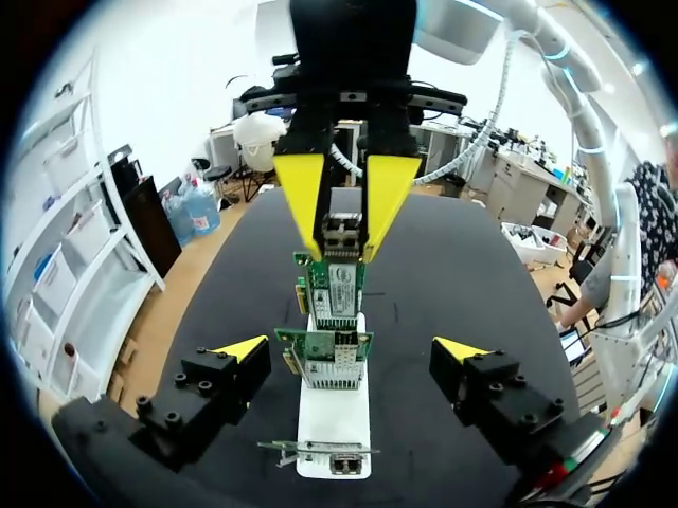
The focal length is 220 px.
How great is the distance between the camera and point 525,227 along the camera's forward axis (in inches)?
61.62

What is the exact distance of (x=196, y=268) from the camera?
137.7 centimetres

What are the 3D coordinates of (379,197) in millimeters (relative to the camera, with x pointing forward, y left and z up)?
(112, -16, 32)

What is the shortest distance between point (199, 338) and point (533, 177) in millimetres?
2157

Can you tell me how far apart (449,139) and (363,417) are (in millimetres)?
2917

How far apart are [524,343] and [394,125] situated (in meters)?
0.385

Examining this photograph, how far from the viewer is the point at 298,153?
4.50 inches

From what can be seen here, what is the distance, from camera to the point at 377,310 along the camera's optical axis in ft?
1.082

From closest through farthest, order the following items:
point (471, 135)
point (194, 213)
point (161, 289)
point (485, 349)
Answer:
point (485, 349) → point (161, 289) → point (194, 213) → point (471, 135)

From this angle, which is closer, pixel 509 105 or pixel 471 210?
pixel 471 210

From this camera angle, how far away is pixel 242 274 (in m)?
0.370

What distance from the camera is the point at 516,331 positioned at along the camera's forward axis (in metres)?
0.290

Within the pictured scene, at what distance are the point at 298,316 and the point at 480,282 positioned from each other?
33.5 centimetres

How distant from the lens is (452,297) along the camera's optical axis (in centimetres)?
34.8

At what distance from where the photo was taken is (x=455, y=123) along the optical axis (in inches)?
84.84

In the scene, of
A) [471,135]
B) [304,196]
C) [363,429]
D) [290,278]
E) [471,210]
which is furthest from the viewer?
[471,135]

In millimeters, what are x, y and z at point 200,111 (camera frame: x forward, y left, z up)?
(1702, 1704, 1692)

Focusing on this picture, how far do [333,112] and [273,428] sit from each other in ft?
1.014

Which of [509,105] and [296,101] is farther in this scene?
[509,105]

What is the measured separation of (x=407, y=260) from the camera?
1.353ft

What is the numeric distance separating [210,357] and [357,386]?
184 mm

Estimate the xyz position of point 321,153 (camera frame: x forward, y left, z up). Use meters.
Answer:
(0.113, 0.015, 0.058)

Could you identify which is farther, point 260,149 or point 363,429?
point 260,149
